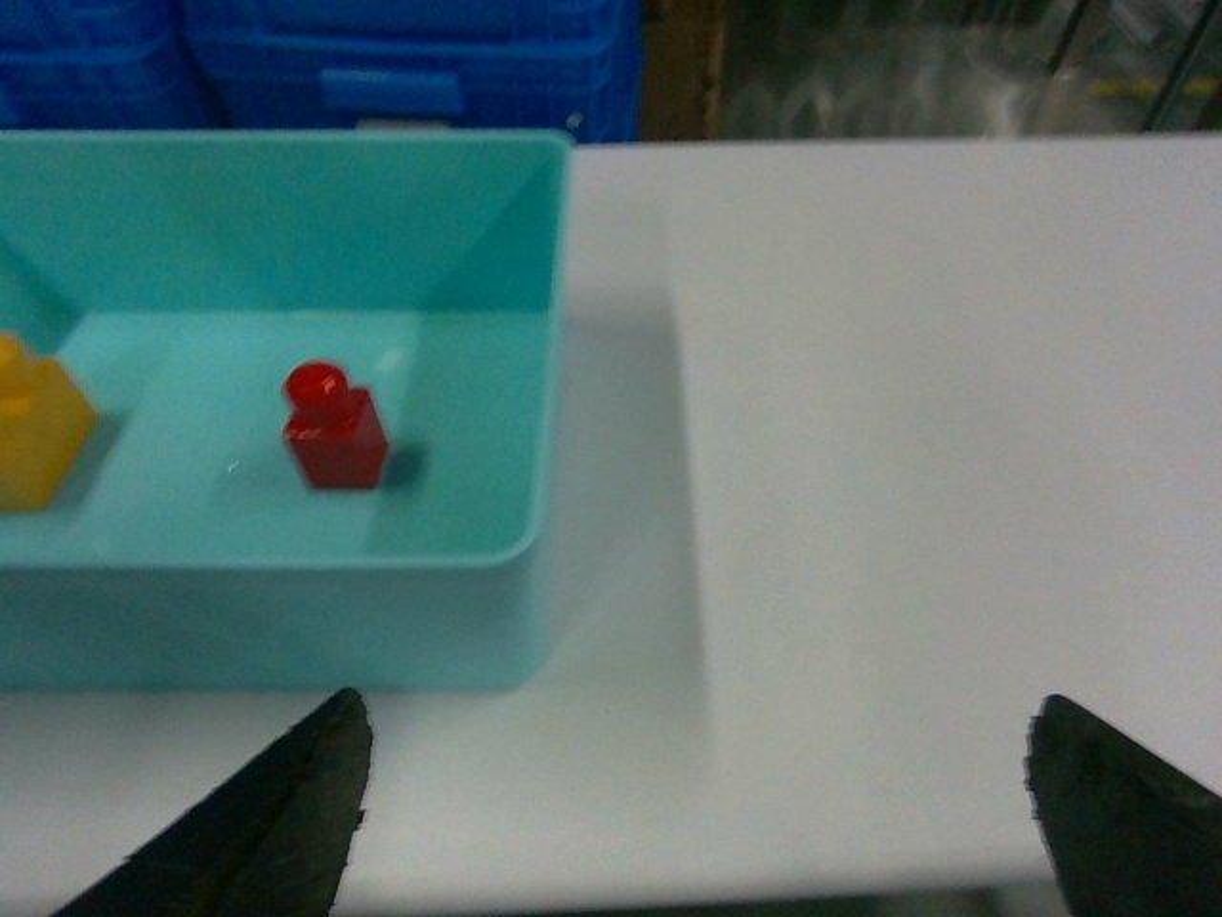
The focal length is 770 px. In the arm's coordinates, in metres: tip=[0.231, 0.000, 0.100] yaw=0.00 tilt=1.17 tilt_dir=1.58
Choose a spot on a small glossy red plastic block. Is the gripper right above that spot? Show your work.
Small glossy red plastic block: pixel (333, 430)
Spot straight below the gripper: (660, 883)
Offset right in the picture ≈ -0.132 m
Offset up in the picture ≈ 0.157 m
Picture right, in the arm's axes = (cos(yaw), sin(yaw)) = (cos(0.00), sin(0.00)) = (1.000, 0.000)
Picture up, in the arm's axes = (-sin(yaw), cos(yaw)) = (0.000, 1.000)
Move = offset right * picture right + offset up * picture up = -0.132 * (1.000, 0.000) + 0.157 * (0.000, 1.000) = (-0.132, 0.157) m
New position = tip + move = (0.231, 0.000) + (-0.132, 0.157) = (0.099, 0.157) m
Distance to move = sqrt((-0.132)^2 + 0.157^2) = 0.205 m
Lined up (within 0.02 m)? 0.205 >= 0.02, so no
